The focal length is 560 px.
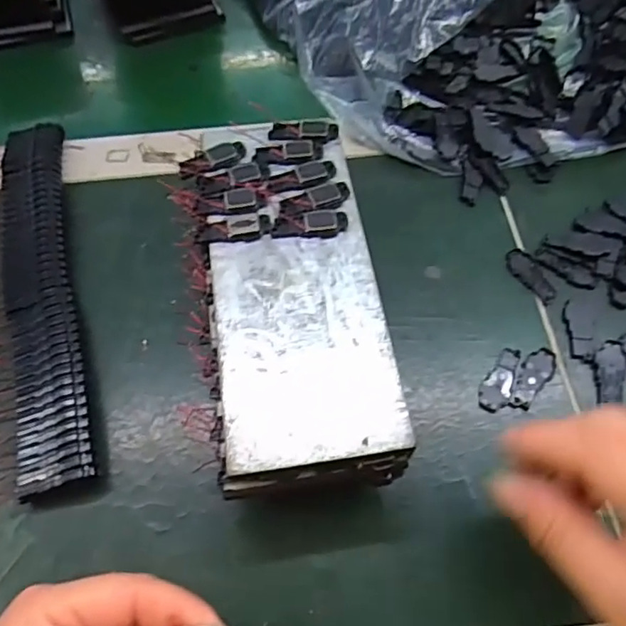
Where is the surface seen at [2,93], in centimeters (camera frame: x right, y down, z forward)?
(-27.8, -19.7, 50.2)

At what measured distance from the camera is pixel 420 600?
25.9cm

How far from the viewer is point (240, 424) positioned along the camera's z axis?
240 millimetres

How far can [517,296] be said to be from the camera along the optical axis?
0.34 meters

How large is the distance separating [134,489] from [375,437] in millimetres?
130

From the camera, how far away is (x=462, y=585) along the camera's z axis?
0.862 feet

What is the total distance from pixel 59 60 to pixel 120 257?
244 mm

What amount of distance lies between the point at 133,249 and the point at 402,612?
25.8 centimetres

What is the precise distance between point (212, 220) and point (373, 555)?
0.18 meters

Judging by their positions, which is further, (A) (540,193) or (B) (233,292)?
(A) (540,193)

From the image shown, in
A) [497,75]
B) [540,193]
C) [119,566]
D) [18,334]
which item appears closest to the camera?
[119,566]

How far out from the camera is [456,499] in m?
0.28

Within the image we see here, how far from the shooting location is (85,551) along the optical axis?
268 millimetres

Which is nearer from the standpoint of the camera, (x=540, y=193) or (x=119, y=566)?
(x=119, y=566)

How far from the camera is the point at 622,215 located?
359 millimetres

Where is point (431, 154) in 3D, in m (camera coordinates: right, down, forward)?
(0.080, -0.108, 0.379)

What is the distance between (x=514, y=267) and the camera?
346 millimetres

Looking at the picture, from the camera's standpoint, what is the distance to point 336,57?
1.290ft

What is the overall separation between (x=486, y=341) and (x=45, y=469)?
244 mm

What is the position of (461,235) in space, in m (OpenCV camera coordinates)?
(0.095, -0.049, 0.359)

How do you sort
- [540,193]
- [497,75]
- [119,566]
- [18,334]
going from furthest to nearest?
1. [497,75]
2. [540,193]
3. [18,334]
4. [119,566]

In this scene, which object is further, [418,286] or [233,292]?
[418,286]
